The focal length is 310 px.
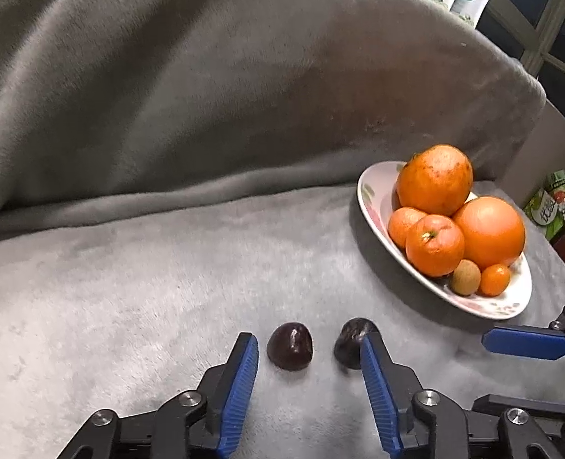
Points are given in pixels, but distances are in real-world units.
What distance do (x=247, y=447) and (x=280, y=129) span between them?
0.660 ft

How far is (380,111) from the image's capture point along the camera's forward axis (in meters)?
0.244

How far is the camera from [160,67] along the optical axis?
6.03 inches

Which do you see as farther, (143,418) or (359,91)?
(359,91)

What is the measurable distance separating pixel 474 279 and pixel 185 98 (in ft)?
0.772

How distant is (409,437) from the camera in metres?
0.060

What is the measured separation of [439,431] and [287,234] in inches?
6.62

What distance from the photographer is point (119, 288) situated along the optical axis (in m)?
0.154

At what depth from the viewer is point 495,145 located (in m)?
0.343

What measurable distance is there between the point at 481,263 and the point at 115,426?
0.249 meters

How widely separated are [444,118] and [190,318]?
0.989 ft

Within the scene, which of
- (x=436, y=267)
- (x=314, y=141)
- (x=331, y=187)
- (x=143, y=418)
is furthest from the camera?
(x=331, y=187)

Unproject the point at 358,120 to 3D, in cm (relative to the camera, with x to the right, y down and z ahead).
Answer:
(6.3, -9.5, 24.5)

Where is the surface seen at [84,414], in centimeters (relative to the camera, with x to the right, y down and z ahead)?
(-9.7, 8.2, 10.1)

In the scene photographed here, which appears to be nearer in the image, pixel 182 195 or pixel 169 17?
pixel 169 17

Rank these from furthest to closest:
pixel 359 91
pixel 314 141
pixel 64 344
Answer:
1. pixel 314 141
2. pixel 359 91
3. pixel 64 344

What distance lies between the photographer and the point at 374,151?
0.283 metres

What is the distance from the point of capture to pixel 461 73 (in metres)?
0.233

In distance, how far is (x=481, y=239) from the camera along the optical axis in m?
0.197

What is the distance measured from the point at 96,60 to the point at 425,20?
230 millimetres

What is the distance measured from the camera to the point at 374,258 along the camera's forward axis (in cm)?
21.7

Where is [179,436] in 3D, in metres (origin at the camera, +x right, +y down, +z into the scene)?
(-0.027, 0.050, 0.060)

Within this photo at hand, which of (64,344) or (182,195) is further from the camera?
(182,195)
